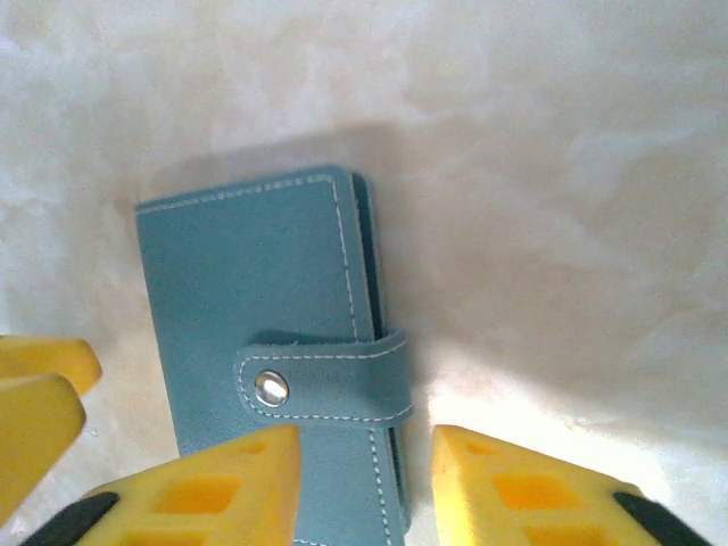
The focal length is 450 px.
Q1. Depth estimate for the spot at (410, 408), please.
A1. About 11.2 cm

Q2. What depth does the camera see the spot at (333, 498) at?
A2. About 12.0 cm

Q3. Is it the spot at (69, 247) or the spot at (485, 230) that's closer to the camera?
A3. The spot at (485, 230)

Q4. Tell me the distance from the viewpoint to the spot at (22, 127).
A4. About 17.0 cm

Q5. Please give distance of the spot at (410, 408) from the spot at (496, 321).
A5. About 3.1 cm

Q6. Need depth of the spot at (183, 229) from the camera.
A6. About 12.5 cm

